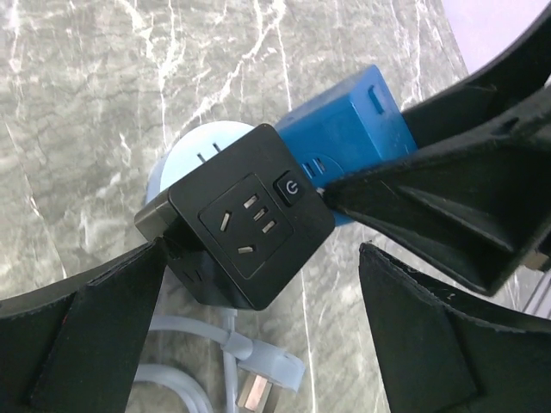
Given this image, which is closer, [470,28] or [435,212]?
[435,212]

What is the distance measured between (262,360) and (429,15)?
1.726ft

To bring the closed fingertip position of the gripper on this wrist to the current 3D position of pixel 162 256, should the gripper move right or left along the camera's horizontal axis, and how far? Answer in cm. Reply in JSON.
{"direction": "left", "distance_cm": 4.3}

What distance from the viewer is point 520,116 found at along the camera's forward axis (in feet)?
0.339

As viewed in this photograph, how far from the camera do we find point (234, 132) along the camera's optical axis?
20.6cm

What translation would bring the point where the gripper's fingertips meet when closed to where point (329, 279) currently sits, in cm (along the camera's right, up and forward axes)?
(4.9, -3.8, 11.8)

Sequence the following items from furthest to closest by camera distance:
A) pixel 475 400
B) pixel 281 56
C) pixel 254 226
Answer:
pixel 281 56 > pixel 254 226 > pixel 475 400

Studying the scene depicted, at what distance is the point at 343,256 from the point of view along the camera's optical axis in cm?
28.1

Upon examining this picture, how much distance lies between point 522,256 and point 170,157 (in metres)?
0.164

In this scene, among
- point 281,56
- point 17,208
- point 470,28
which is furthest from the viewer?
point 470,28

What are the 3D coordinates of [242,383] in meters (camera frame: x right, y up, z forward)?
(-0.020, -0.109, 0.209)

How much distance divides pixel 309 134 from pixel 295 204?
0.032m

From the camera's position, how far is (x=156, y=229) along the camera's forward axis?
141 millimetres

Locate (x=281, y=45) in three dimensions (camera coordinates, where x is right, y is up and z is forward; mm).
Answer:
(6, 143, 292)

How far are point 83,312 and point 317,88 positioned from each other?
0.275m

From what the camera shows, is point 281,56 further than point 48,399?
Yes

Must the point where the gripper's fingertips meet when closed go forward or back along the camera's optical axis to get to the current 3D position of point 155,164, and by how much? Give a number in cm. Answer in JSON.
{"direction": "forward", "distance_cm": 5.7}

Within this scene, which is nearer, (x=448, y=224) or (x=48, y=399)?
(x=48, y=399)

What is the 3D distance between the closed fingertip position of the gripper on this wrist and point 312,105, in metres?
0.073

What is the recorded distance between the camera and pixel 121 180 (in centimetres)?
19.3

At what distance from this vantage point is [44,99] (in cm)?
17.8

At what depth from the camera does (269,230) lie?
0.136 metres

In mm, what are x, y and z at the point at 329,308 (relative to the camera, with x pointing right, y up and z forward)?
(43, -78, 262)

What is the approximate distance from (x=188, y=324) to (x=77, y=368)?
0.116m

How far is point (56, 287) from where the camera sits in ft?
0.295

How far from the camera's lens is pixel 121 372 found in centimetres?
10.8

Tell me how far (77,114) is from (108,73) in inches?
1.33
